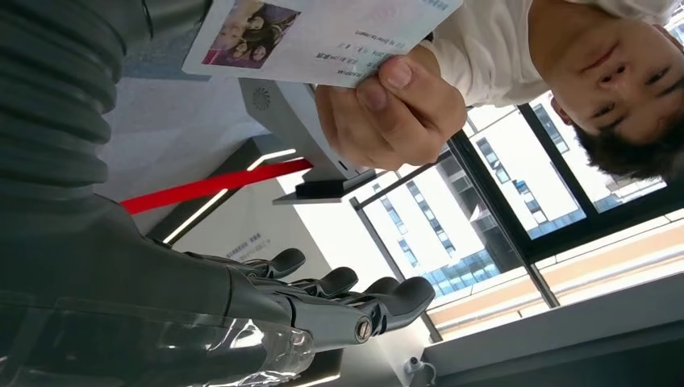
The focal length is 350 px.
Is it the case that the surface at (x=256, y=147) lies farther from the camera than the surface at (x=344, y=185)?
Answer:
yes
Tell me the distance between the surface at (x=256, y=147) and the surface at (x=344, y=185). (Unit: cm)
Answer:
207 cm
